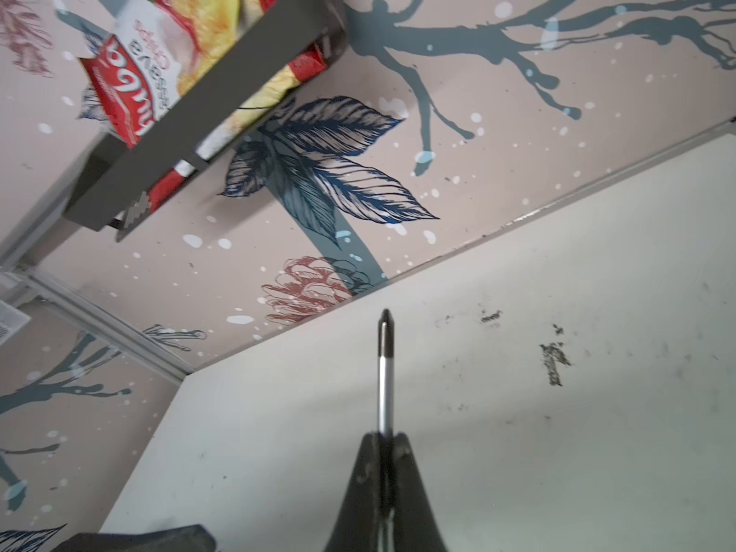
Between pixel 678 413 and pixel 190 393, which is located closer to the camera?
pixel 678 413

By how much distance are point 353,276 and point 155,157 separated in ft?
1.209

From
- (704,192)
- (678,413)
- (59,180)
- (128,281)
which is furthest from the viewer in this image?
(128,281)

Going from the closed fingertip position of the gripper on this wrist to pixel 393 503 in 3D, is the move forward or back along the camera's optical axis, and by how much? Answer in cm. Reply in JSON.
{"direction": "back", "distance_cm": 2.2}

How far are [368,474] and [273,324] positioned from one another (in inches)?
27.56

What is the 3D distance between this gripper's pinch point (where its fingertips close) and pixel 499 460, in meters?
0.253

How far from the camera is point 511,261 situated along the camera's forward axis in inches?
16.94

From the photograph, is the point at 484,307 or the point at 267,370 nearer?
the point at 484,307

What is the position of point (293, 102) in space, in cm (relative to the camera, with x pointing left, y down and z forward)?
(10.5, -23.3, 44.9)

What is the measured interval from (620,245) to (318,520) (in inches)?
18.04

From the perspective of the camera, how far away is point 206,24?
0.969 ft

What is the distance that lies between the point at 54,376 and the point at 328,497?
673 mm

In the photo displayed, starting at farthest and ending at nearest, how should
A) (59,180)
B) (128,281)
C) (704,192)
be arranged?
(128,281) > (59,180) > (704,192)

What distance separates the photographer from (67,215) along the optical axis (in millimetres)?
392

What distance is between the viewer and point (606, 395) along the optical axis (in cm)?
26.7

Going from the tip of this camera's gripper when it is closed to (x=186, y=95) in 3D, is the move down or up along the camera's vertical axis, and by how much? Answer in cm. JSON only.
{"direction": "up", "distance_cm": 20.2}

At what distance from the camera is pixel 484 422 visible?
0.315 meters

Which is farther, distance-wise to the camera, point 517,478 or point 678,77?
point 678,77

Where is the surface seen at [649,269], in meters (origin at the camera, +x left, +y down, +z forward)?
(-0.299, -0.007, 0.311)

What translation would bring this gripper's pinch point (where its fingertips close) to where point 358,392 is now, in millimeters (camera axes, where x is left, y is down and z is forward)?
(17, 105, 350)

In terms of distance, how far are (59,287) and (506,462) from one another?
0.908 metres

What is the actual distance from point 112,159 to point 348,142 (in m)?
0.340

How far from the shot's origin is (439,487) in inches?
11.93

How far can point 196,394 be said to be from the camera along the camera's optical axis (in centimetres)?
72.8

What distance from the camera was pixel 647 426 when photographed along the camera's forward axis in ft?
0.778

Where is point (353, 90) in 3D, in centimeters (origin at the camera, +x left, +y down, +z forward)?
(1.9, -24.1, 42.9)

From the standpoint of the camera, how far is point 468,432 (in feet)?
1.047
